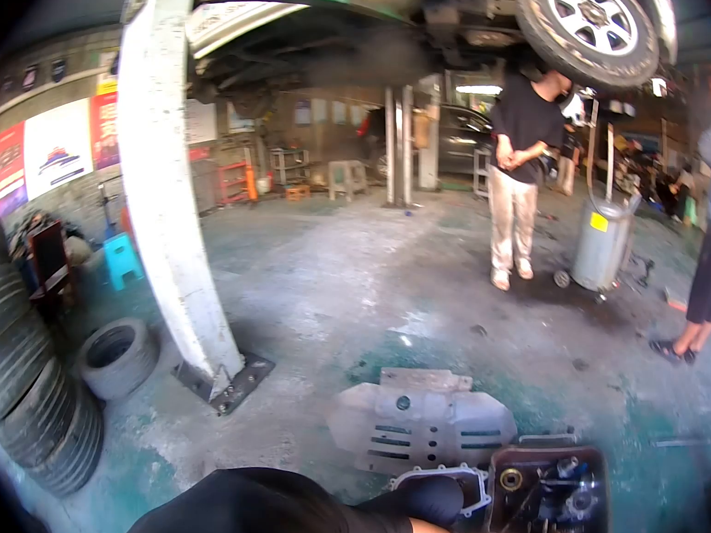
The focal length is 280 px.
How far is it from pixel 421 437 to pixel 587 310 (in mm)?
1372

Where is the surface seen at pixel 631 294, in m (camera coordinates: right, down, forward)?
(2.073, 0.208, 1.355)

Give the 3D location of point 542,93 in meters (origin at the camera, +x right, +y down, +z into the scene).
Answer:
(1.021, -0.984, 1.096)

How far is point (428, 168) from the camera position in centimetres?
402.6

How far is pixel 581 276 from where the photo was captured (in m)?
1.479

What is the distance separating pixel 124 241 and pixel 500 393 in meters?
2.979

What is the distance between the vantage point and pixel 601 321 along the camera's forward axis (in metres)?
1.227

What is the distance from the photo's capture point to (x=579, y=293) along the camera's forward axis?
1.486m

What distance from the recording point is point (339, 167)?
365.4 centimetres

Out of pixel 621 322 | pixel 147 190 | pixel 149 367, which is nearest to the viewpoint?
pixel 147 190

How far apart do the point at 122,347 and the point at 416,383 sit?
1675 millimetres

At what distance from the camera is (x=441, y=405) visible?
3.065 feet

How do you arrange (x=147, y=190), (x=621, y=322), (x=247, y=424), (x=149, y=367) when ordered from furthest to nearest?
(x=621, y=322) → (x=149, y=367) → (x=247, y=424) → (x=147, y=190)

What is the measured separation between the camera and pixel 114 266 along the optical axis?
182.2cm

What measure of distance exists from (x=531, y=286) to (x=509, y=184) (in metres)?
0.727

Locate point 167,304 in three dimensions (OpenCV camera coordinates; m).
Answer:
(-0.723, 0.140, 0.903)

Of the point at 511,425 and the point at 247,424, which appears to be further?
the point at 247,424

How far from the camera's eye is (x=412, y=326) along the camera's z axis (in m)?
1.441

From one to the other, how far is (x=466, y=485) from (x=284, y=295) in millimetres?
1458

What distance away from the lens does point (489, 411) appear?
0.866 m

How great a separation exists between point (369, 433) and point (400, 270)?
1.253 metres

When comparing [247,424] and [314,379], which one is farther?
[314,379]
